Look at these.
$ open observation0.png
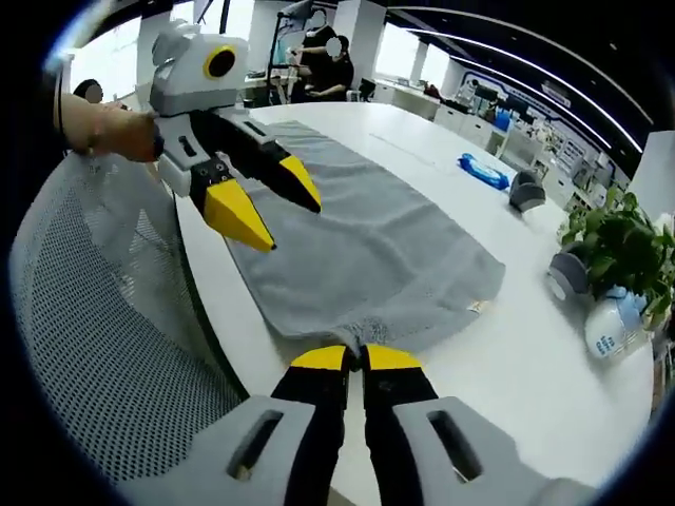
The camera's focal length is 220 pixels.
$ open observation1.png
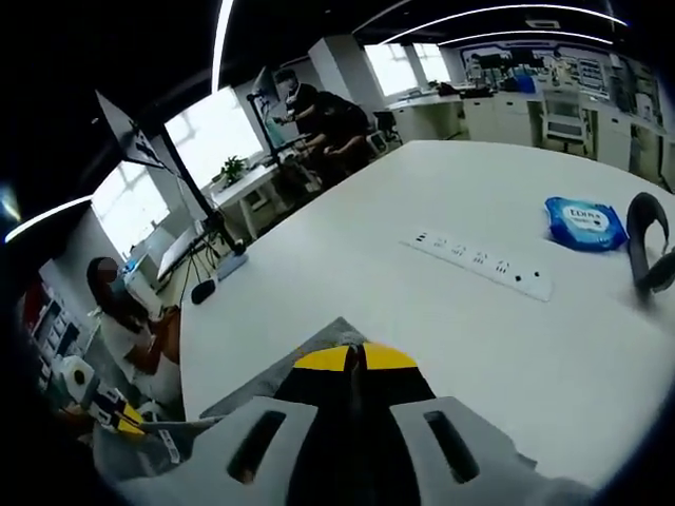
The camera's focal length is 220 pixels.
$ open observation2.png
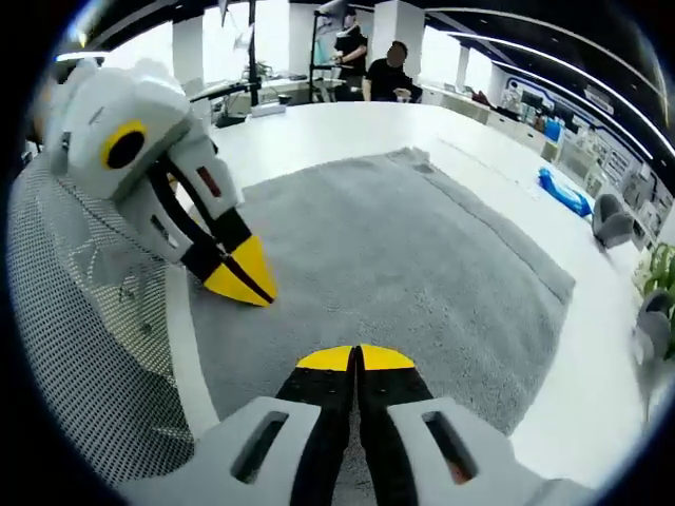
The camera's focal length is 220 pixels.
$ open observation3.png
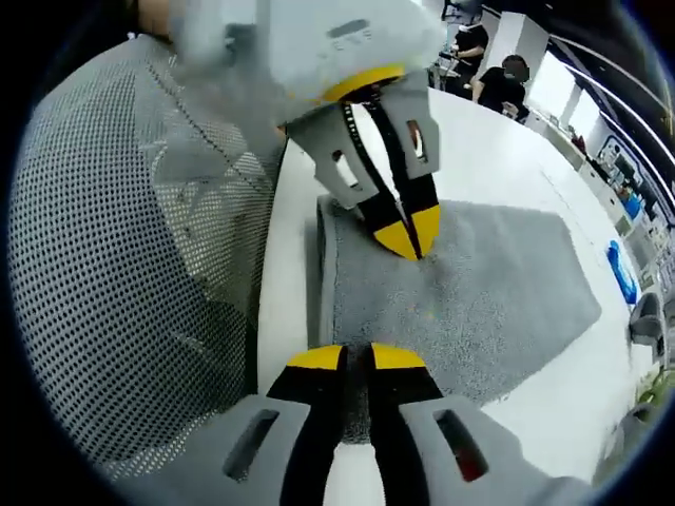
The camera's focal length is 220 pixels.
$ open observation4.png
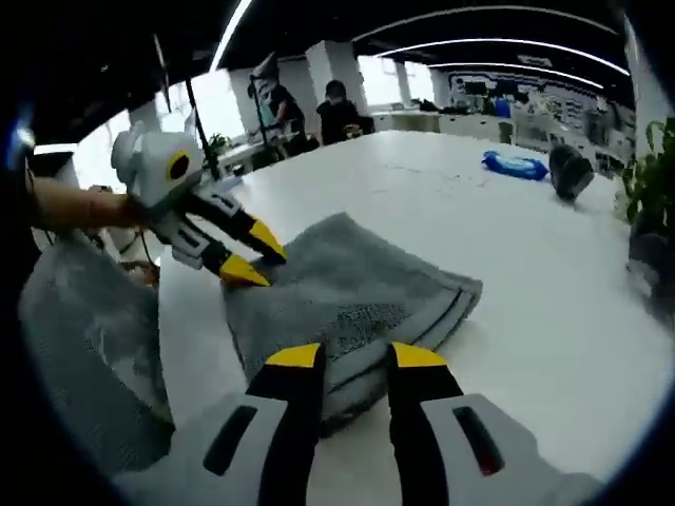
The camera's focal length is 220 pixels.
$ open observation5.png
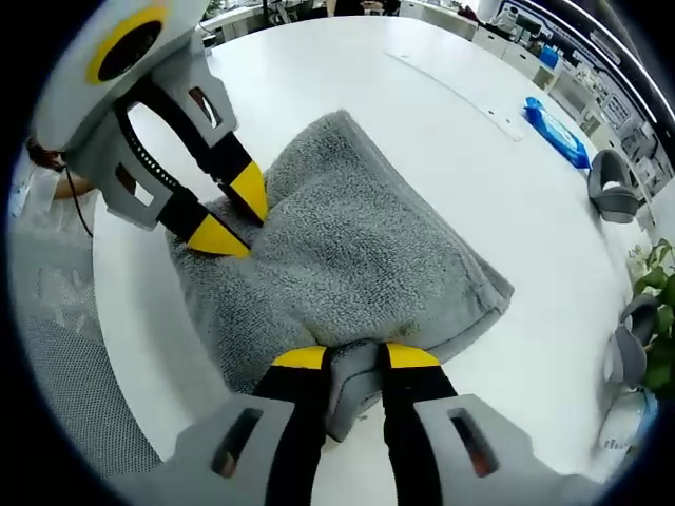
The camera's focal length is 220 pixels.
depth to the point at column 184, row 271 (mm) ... 112
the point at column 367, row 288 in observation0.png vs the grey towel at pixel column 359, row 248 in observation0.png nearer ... point at column 367, row 288 in observation0.png
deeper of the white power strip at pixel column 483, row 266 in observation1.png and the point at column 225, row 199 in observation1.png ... point at column 225, row 199 in observation1.png
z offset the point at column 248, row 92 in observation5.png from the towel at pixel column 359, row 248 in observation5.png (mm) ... 115
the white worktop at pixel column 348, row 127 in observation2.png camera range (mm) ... 475
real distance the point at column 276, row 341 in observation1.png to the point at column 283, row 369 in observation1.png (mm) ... 62
